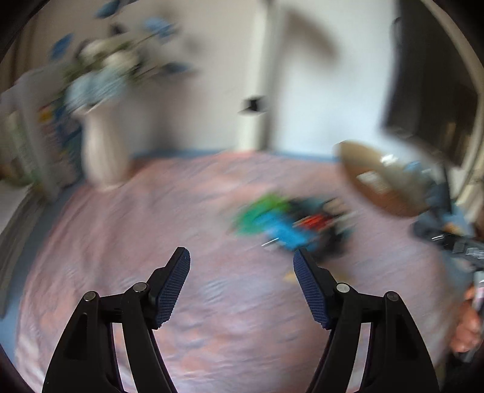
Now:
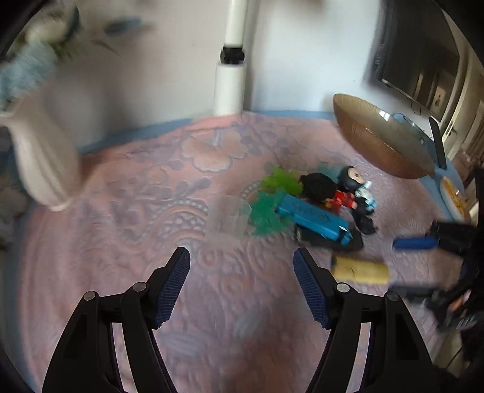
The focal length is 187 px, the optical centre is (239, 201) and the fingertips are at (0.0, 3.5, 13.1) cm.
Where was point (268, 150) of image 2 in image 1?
[271, 180]
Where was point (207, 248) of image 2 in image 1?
[214, 251]
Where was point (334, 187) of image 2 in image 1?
[314, 210]
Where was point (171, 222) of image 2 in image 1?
[185, 222]
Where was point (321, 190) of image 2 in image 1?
[300, 211]
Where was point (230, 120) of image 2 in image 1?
[247, 154]
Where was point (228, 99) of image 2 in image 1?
[247, 138]
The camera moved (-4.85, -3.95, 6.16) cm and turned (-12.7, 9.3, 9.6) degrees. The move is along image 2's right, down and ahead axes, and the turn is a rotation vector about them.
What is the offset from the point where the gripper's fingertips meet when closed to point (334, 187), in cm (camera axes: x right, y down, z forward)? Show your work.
In image 1: (314, 210)
Lens distortion: too large to triangulate
Depth by eye ≈ 18.8 cm
Right of the camera ≈ 10.5 cm
Down from the camera ≈ -1.6 cm
From the fingertips = (right, down, depth) - fingertips = (10.5, -1.6, 18.8) - (0.0, 3.5, 13.1) = (10.5, -5.1, 5.7) cm
Between the fingers? no
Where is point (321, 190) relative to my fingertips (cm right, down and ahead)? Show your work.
In image 1: (300, 211)
Lens distortion: small
Corrected for the turn = (300, 211) rotated by (12.7, -9.3, -9.6) degrees = (266, 162)
Shift in x = 266 - 321 = -55 px
Pixels from centre = 266 - 239 = 27 px
Depth = (focal length * move right - pixels from centre * move ahead) / shift = (187 * (-4.85) - 27 * 6.16) / (-55) = (-906.95 - 166.32) / (-55) = -1073.27 / (-55) = 19.5 cm
Right of the camera ≈ 9.1 cm
Down from the camera ≈ -1.3 cm
From the fingertips = (right, down, depth) - fingertips = (9.1, -1.3, 19.5) - (0.0, 3.5, 13.1) = (9.1, -4.8, 6.4) cm
Between the fingers? no
